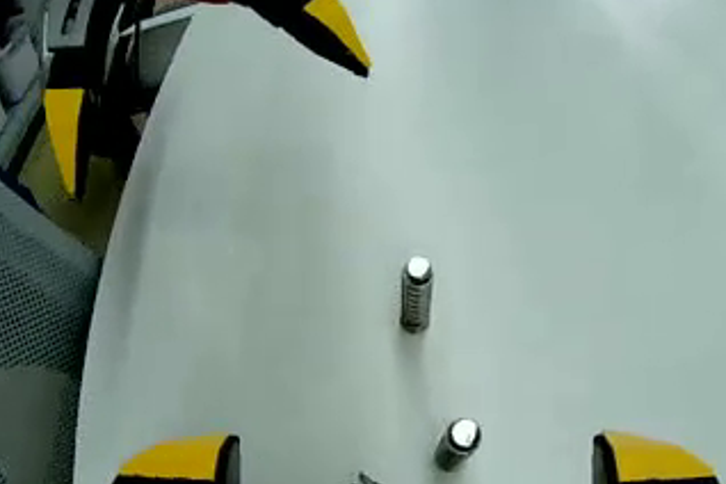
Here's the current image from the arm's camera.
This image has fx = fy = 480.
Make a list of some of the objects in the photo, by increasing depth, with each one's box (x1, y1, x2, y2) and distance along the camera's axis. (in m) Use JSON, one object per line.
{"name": "small metal cylinder", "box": [434, 418, 482, 470], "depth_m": 0.180}
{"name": "small metal cylinder", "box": [400, 256, 431, 331], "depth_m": 0.228}

